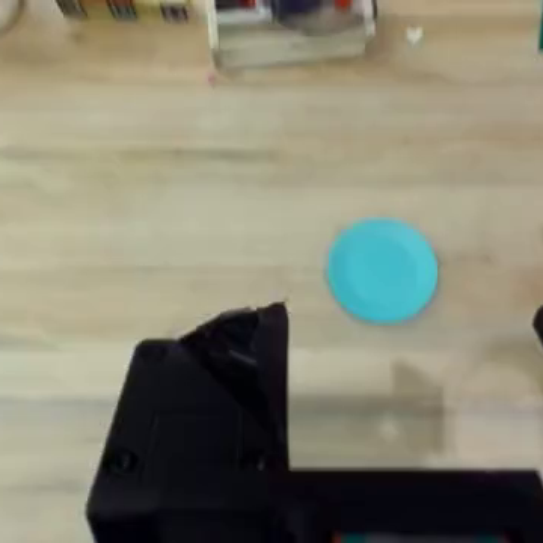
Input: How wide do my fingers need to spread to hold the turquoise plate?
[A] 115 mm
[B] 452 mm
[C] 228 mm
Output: A
